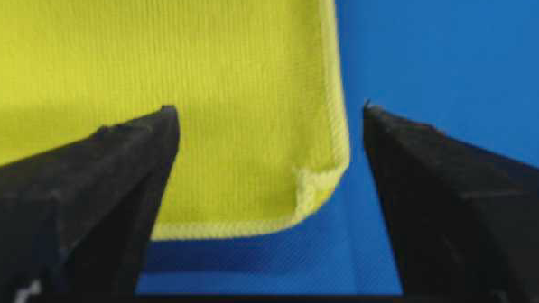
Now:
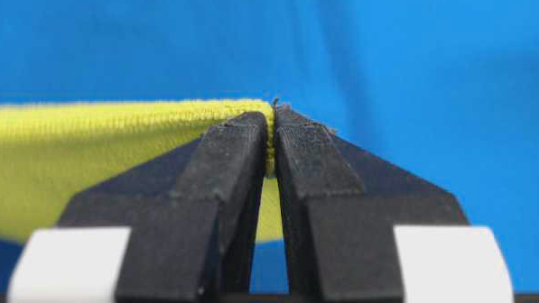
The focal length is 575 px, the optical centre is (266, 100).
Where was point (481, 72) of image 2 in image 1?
out of view
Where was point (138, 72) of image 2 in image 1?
out of view
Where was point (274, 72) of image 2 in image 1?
out of view
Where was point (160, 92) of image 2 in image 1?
out of view
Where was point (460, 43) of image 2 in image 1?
out of view
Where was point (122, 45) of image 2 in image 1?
out of view
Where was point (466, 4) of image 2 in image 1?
out of view
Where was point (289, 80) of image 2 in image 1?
out of view
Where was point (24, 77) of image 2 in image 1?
out of view
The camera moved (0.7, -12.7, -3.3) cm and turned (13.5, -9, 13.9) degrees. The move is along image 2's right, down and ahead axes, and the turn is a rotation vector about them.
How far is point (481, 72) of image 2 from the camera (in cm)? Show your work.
Same point in image 1: out of view, so can't triangulate
Depth ≈ 29.8 cm
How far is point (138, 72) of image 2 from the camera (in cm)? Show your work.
Same point in image 1: out of view, so can't triangulate
Depth ≈ 31.6 cm
